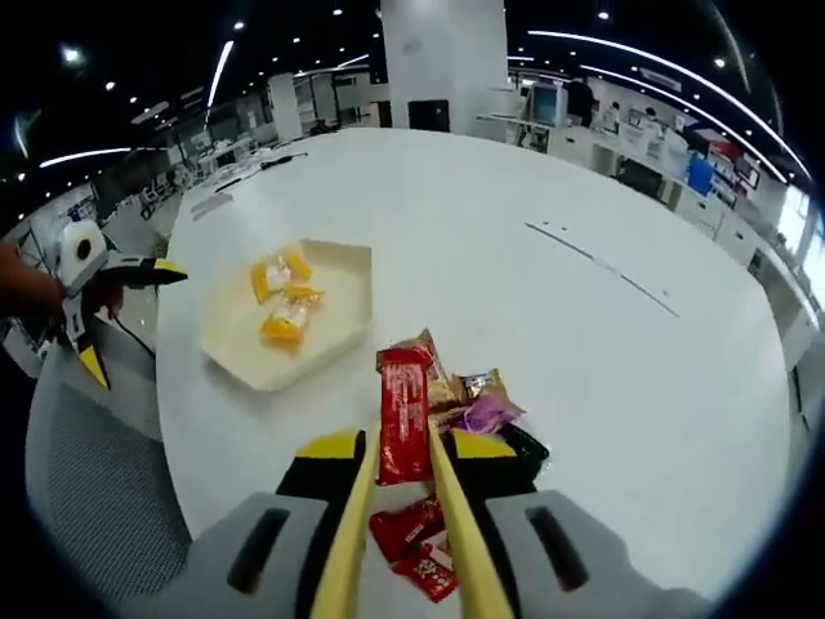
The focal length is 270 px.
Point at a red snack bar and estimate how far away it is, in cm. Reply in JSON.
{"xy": [401, 417], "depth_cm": 13.0}
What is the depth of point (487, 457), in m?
0.081
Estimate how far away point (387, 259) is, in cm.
34.5
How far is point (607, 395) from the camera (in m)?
0.190
